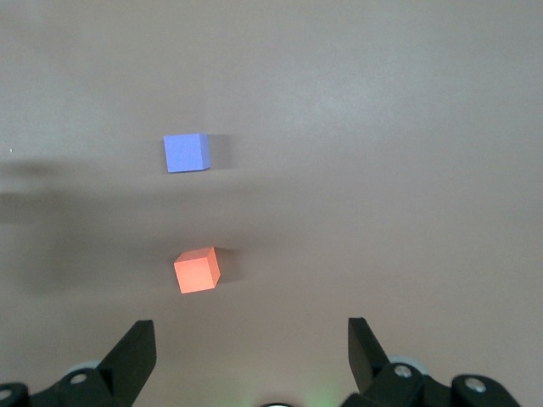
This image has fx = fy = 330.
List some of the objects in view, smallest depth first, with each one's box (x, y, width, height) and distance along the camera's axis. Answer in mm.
1. blue cube: [164, 133, 46, 40], 534 mm
2. orange cube: [174, 247, 47, 46], 580 mm

